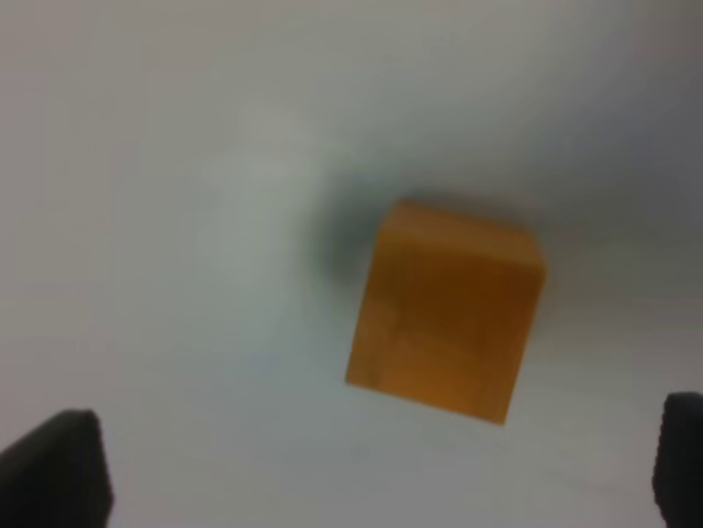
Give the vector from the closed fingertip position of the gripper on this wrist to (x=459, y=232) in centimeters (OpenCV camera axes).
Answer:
(2.3, -3.9, 4.3)

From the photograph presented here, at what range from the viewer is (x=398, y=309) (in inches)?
5.99

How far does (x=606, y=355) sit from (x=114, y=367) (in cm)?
15.0

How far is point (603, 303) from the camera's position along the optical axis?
0.185m

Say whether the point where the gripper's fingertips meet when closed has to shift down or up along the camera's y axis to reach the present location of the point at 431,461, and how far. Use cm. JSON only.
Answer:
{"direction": "down", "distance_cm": 2.8}

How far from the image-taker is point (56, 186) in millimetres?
204

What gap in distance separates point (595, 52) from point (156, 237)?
0.134m

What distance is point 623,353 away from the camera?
0.613 ft

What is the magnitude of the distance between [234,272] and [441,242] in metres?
0.076

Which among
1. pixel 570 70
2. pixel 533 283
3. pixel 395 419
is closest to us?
pixel 533 283

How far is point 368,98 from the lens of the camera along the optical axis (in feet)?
0.603

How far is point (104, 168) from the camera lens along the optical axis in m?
0.200

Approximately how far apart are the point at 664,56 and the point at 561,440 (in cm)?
10.8

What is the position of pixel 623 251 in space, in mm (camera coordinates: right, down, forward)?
(75, -5, 181)

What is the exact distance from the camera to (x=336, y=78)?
18.4 cm

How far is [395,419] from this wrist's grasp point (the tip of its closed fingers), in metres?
0.084

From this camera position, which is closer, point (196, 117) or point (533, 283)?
point (533, 283)

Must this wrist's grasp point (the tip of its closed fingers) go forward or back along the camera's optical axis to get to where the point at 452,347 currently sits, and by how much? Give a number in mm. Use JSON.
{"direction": "forward", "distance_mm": 31}

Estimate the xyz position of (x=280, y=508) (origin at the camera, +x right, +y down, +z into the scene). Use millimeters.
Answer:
(-22, 77, 215)

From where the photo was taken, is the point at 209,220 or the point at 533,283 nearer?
the point at 533,283

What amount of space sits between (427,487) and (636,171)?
11.0 cm

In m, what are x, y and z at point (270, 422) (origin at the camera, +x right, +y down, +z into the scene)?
(-0.025, 0.049, 0.209)

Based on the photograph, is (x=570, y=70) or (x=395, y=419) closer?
(x=570, y=70)

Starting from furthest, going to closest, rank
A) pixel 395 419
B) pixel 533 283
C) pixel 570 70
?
pixel 395 419 → pixel 570 70 → pixel 533 283

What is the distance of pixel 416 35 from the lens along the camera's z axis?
17.9 cm

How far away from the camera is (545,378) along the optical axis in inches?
7.56

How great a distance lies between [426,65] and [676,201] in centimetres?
7.5
